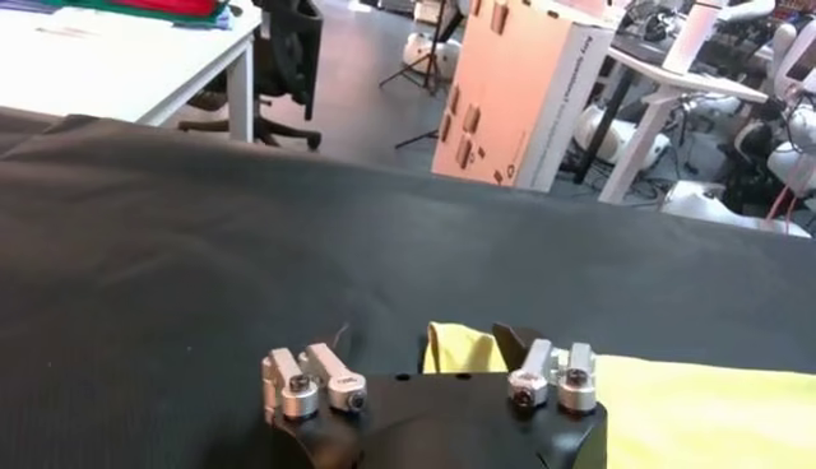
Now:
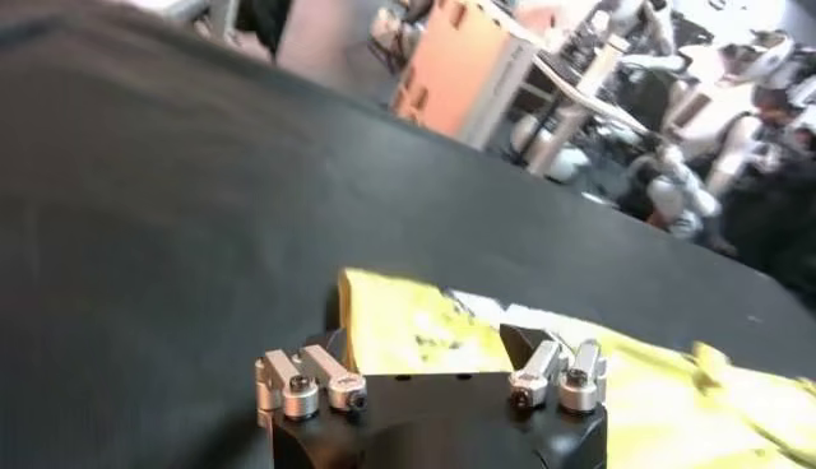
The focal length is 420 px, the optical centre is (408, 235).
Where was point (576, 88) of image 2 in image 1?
[663, 67]
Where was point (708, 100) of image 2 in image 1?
out of view
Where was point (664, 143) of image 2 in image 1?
[790, 105]
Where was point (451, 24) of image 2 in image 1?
[494, 30]
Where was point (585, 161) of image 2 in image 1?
[666, 141]
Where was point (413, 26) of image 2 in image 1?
[446, 43]
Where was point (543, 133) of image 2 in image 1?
[614, 123]
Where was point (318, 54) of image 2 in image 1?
[351, 95]
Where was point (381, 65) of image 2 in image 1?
[421, 91]
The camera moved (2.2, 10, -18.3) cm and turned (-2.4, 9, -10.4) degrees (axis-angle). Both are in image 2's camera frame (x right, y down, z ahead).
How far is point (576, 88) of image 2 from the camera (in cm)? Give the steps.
Match in image 1: (663, 67)
Lens distortion: small
With the camera's turn undone = (663, 67) rotated by (2.4, -9, 10.4) degrees = (608, 101)
Disparity in x = 608 − 576 = 32 px
Pixels from centre = 608 − 408 = 200 px
Depth = (focal length × move right − pixels from centre × move ahead) ÷ disparity = (420 × 2.2 − 200 × (-18.3)) ÷ 32 = (924 − (-3660)) ÷ 32 = 4584 ÷ 32 = 143.2 cm
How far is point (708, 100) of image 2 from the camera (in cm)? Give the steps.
Match in image 1: out of view, so can't triangulate
Depth by eye ≈ 184.1 cm
